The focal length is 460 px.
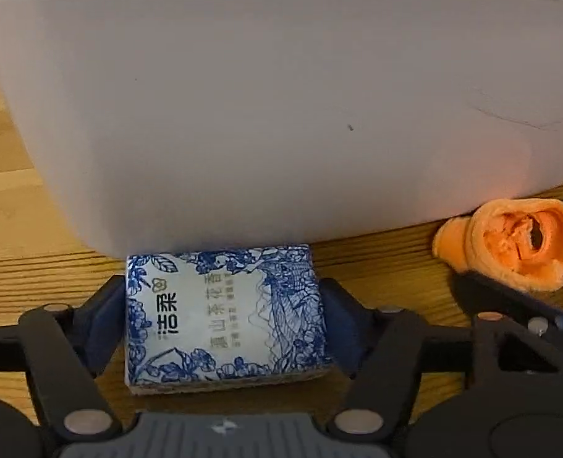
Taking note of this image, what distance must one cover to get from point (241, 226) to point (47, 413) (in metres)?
0.098

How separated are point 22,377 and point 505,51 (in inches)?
7.05

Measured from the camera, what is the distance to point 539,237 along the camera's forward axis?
178mm

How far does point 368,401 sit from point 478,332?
0.119 feet

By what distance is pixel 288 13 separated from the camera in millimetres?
82

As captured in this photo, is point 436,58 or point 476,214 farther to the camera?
point 476,214

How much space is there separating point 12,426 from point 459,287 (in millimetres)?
156

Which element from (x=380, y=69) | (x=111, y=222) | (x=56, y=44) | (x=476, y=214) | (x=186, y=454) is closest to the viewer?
(x=186, y=454)

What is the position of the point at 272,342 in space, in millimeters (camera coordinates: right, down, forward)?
(-2, 34, 135)

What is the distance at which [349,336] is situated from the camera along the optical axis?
11.8 centimetres

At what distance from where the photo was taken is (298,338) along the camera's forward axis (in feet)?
0.448

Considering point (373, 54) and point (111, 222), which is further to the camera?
point (111, 222)

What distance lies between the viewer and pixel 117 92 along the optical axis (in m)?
0.092

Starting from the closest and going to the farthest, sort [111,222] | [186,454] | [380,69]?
1. [186,454]
2. [380,69]
3. [111,222]

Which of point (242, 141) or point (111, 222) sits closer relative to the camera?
point (242, 141)

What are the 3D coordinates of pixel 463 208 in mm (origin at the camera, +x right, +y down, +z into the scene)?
(75, -7, 181)

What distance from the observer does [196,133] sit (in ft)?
0.357

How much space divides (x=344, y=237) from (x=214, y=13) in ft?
0.406

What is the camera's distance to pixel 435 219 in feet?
0.593

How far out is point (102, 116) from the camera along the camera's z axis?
98mm

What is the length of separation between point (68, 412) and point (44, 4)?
0.072m

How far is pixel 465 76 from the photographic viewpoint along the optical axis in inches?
4.30

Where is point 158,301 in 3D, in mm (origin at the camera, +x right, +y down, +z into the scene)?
(-37, 22, 136)
